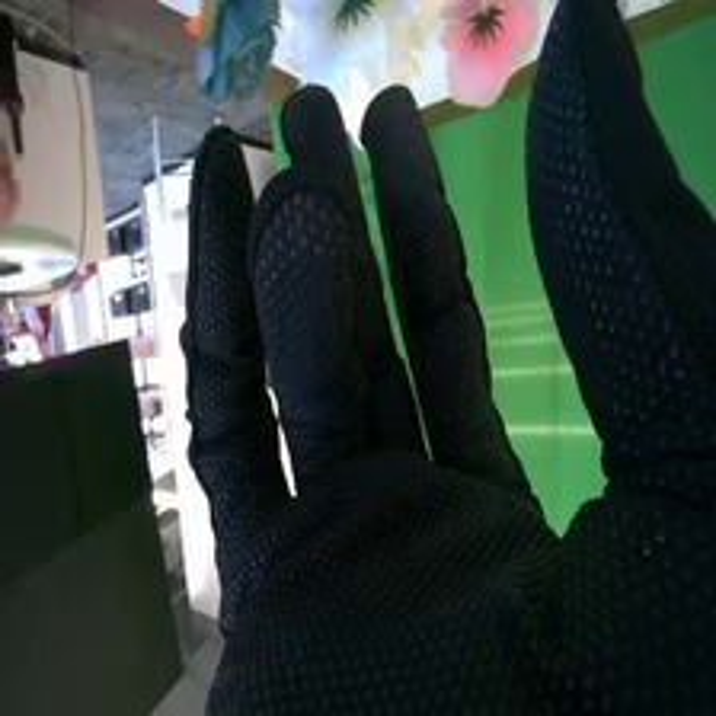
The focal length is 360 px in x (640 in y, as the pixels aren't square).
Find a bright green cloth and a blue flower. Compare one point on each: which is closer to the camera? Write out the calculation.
Bright green cloth: at (519, 343), depth ≈ 72.0 cm
Blue flower: at (241, 52), depth ≈ 13.0 cm
Depths: 13.0 < 72.0
Closer to the camera: blue flower
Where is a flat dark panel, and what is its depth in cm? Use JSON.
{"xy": [81, 513], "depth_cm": 53.7}
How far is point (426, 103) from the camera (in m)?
0.326
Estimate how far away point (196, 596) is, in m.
3.749
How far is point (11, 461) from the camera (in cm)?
47.7
